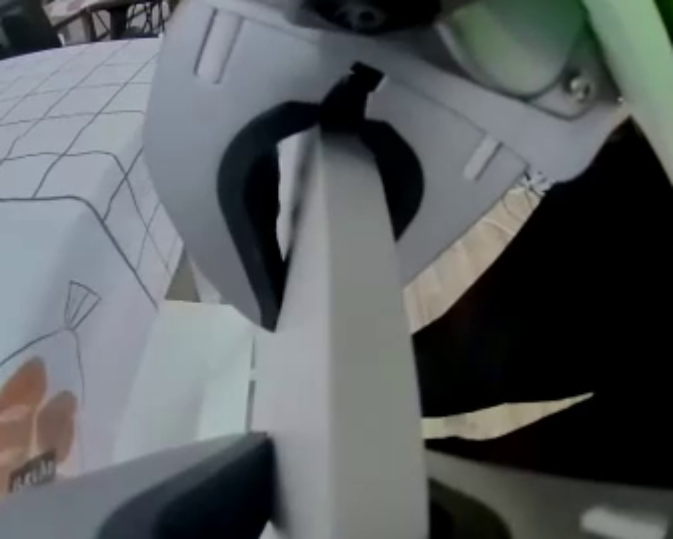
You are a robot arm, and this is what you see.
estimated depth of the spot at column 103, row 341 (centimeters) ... 19.6
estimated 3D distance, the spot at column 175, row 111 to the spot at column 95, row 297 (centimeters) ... 19.6
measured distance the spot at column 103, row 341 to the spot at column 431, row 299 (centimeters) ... 111.1
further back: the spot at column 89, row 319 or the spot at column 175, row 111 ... spot at column 89, row 319
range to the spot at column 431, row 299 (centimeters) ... 115.6
